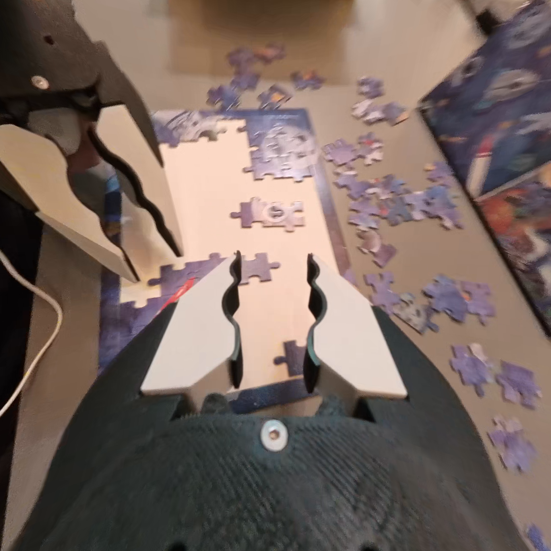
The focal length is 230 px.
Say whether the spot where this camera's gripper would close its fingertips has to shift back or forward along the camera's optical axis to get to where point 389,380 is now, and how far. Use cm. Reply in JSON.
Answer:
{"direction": "back", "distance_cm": 8.8}

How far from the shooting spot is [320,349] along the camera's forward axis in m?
0.07

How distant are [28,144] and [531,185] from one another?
0.39 meters

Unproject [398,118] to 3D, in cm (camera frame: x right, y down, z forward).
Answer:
(15.2, -19.4, 28.7)

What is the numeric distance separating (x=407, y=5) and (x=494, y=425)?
22.80 inches

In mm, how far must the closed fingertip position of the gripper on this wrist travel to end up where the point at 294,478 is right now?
121

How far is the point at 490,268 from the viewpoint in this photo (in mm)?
235

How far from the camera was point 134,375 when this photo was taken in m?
0.07

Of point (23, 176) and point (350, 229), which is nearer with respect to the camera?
point (23, 176)

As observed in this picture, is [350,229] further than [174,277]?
Yes

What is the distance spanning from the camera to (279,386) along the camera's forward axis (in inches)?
7.11

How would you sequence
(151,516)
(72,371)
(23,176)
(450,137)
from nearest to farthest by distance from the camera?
(151,516), (23,176), (72,371), (450,137)

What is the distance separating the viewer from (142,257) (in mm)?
201

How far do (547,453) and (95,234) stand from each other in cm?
37.2

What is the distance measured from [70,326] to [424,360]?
231mm

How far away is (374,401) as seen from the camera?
6.1cm

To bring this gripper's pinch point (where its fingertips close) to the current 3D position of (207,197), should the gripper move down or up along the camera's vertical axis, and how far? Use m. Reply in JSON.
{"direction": "up", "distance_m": 0.062}

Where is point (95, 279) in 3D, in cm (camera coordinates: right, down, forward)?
(-14.9, 0.3, 19.1)

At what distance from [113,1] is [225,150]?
0.903 ft

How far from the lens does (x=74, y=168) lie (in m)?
0.18

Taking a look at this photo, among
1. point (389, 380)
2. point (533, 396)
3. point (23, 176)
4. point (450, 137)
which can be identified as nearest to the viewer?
point (389, 380)

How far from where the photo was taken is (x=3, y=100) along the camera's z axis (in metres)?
0.11

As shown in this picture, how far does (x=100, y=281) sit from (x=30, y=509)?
0.15 metres

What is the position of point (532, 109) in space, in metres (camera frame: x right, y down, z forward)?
(0.243, -0.157, 0.219)

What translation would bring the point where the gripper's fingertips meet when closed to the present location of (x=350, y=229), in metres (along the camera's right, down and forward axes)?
(0.075, -0.032, 0.080)

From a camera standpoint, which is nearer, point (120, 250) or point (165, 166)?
point (120, 250)

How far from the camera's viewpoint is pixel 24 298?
18.7 cm
